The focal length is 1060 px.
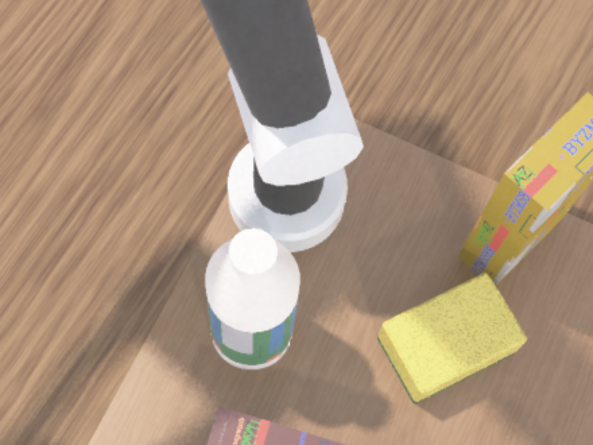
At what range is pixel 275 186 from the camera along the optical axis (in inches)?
31.21

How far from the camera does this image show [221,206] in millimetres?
879

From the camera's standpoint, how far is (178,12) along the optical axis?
0.945 meters

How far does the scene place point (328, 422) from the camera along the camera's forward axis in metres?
0.819

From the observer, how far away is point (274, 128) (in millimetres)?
694

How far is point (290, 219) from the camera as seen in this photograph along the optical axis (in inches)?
33.07

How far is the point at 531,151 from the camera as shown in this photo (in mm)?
720

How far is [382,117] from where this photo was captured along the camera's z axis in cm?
91.6
